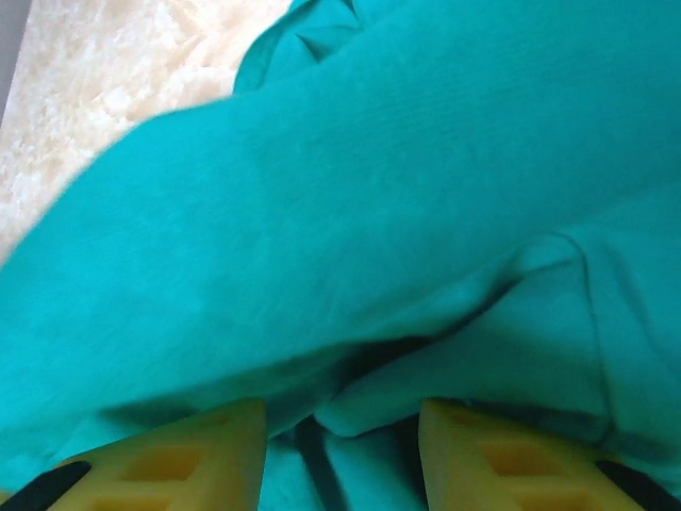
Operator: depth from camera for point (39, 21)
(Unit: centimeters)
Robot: ~51.2 centimetres
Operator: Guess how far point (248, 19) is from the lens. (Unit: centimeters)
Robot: ~31.2 centimetres
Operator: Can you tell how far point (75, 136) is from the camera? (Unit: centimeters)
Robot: ~41.6 centimetres
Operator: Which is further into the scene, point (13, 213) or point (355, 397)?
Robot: point (13, 213)
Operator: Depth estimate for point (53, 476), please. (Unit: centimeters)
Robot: ~6.0 centimetres
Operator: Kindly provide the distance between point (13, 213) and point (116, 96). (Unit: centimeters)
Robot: ~19.4 centimetres
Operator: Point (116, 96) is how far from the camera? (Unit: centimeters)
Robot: ~39.0 centimetres
